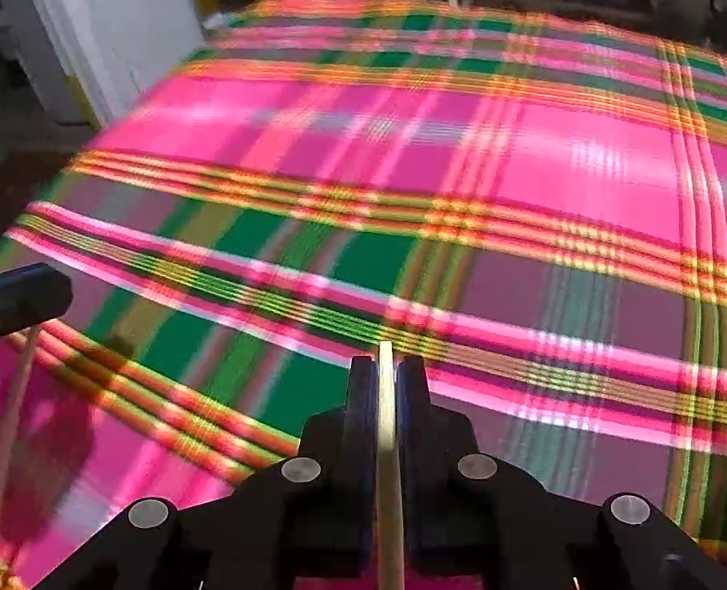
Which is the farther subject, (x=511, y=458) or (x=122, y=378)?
(x=122, y=378)

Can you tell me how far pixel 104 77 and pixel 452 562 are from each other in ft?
4.395

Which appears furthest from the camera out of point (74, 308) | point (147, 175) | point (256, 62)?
point (256, 62)

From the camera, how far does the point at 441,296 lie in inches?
8.74

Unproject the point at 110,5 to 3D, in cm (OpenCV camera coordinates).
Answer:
(-64.3, -70.0, 94.9)

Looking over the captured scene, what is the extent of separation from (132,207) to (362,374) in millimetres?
254

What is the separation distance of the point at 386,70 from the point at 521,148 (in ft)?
0.484

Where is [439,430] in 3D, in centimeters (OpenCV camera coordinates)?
(1.5, 2.7, 9.4)

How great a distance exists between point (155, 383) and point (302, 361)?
7.5 cm

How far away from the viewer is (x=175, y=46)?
3.875ft

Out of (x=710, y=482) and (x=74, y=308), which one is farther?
(x=74, y=308)

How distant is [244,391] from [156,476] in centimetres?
5.7

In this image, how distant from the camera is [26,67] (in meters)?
1.528

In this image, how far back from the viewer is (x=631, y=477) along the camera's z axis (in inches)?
6.28

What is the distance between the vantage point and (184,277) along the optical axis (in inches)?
10.11

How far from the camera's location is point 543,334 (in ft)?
0.663

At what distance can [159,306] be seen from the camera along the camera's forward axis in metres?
0.248

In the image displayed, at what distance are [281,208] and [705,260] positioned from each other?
23.5 centimetres

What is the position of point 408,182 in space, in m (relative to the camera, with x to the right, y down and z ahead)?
(0.025, -0.063, 0.268)

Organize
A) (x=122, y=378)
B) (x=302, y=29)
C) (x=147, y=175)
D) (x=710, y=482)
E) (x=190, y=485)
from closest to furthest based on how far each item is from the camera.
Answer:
(x=710, y=482), (x=190, y=485), (x=122, y=378), (x=147, y=175), (x=302, y=29)

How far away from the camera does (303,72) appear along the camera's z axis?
1.236 ft

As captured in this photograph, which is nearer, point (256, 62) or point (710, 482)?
point (710, 482)

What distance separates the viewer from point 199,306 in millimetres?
244
